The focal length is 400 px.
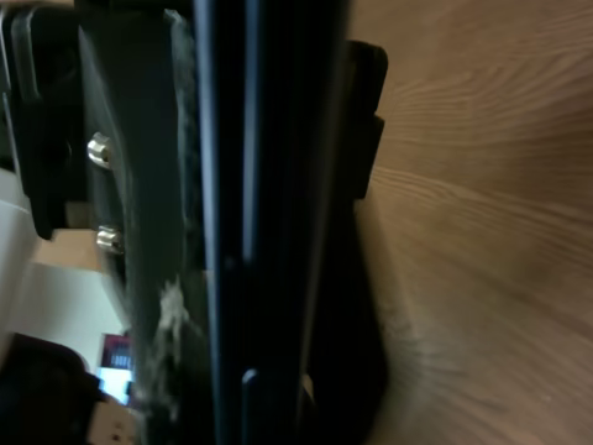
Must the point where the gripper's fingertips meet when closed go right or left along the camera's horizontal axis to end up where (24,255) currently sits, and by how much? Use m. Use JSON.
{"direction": "left", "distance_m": 0.162}

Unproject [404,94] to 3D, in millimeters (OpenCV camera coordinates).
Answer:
(148, -178, 573)

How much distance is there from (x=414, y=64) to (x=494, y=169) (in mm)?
237

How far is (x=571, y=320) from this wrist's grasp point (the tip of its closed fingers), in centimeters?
29.4

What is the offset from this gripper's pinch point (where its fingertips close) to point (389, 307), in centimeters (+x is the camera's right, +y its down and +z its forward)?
(12.3, 7.0, 41.4)

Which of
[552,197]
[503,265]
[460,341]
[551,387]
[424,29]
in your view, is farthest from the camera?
[424,29]

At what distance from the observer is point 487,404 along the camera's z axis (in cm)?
35.5

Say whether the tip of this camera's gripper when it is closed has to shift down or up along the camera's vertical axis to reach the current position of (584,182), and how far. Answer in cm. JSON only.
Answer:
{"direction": "up", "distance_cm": 6.4}

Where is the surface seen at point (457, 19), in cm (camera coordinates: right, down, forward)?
(19.1, -24.3, 49.7)

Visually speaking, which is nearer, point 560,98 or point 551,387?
point 551,387

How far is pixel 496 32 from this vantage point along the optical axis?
0.430 m

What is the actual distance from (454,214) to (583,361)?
180mm

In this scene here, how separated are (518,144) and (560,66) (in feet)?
0.222

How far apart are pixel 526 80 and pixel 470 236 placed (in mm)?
150

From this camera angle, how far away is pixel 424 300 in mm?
453

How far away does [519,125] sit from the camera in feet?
1.248

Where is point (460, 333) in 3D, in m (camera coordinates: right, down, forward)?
(0.154, 0.105, 0.397)

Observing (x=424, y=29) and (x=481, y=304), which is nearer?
(x=481, y=304)

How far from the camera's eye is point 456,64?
1.581ft

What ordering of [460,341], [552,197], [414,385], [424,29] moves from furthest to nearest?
1. [424,29]
2. [414,385]
3. [460,341]
4. [552,197]

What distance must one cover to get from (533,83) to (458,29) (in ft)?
0.514

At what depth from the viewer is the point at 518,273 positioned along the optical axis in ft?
1.151

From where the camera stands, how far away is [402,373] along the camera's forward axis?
463 mm

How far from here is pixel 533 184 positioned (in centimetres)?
35.6

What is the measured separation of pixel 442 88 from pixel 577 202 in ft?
0.759

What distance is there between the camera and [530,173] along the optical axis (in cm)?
35.9

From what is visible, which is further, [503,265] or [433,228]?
[433,228]
